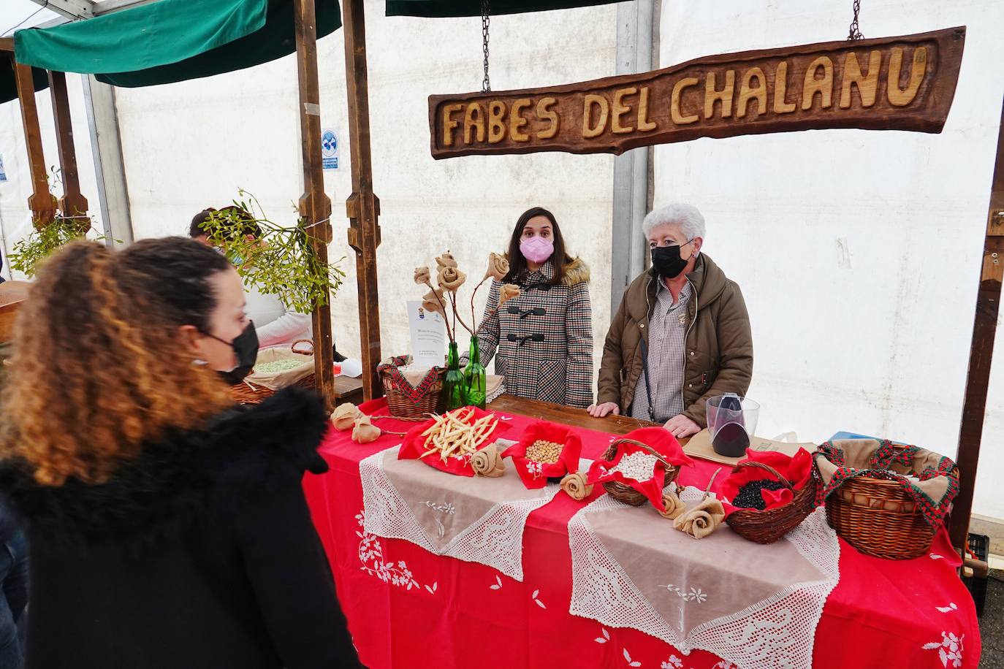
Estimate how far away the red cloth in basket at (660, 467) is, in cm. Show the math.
Edges: (587, 478), (665, 510)
Actual span ~ 22.2 cm
Span in the image = sqrt((665 - 587)**2 + (510 - 478)**2) = 84 px
Focal length ~ 590 px
Distance from the camera = focal length * actual span / span in the image = 590 * 22.2 / 84 = 155.9 cm
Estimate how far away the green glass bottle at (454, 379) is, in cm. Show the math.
Edges: (452, 340), (455, 409)
Actual span ~ 26.1 cm
Span in the image = sqrt((455 - 452)**2 + (409 - 340)**2) = 69 px
Distance from the camera = focal length * actual span / span in the image = 590 * 26.1 / 69 = 223.2 cm
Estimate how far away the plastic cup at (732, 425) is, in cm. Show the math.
Edges: (732, 393), (732, 457)
Actual span ~ 19.8 cm
Span in the image = 457 - 393 = 64 px
Distance from the camera = focal length * actual span / span in the image = 590 * 19.8 / 64 = 182.5 cm
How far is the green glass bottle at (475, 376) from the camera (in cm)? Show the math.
Edges: (475, 334), (475, 406)
Actual span ~ 27.7 cm
Span in the image = 406 - 334 = 72 px
Distance from the camera = focal length * actual span / span in the image = 590 * 27.7 / 72 = 227.0 cm
